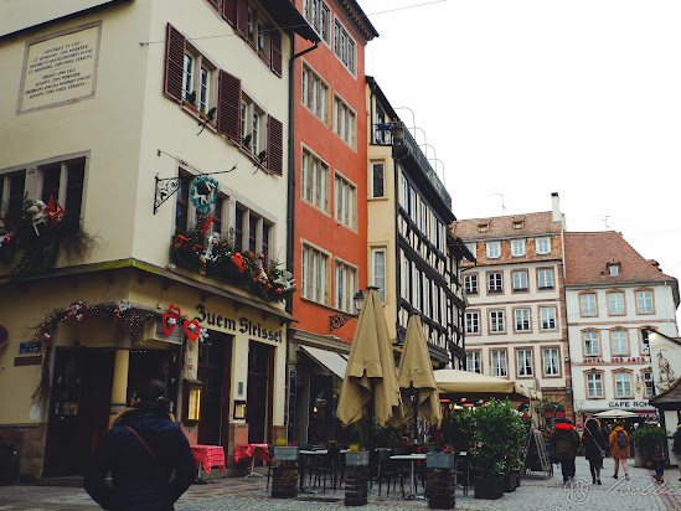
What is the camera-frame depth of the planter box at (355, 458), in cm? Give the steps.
Edges: (345, 459), (369, 458)
Actual size across the line of sight ≈ 36.9 cm
Apparent size = √((369 - 345)² + (459 - 458)²) = 24 px
Focal length ≈ 720 px
Distance from the camera = focal length · actual size / apparent size = 720 · 36.9 / 24 = 1107.0 cm
